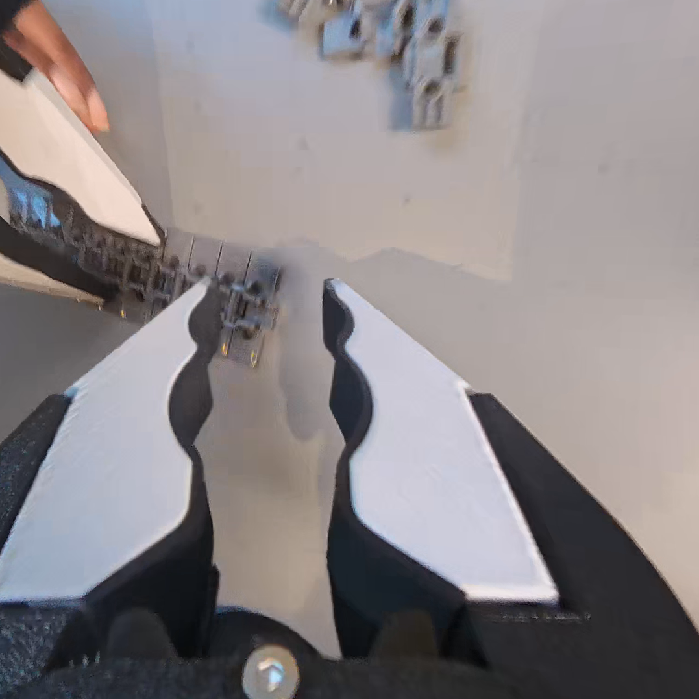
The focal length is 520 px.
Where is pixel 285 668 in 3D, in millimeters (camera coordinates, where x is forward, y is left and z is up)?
(53, 7, -32)

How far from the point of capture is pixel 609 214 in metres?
0.148

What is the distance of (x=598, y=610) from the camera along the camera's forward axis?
0.220ft

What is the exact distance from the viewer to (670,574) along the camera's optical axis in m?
0.155

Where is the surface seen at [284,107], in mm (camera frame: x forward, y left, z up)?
(170, 23, 81)

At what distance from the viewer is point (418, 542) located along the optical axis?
0.234 ft

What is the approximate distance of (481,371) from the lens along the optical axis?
163 mm

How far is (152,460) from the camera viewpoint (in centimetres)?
7.7

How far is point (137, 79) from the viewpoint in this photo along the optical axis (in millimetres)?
185

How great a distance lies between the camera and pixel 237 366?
0.613ft

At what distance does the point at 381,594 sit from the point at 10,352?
0.221 metres

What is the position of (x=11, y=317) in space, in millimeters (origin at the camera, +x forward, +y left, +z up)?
(219, 156, 15)

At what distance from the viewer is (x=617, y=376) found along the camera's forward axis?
0.501 feet
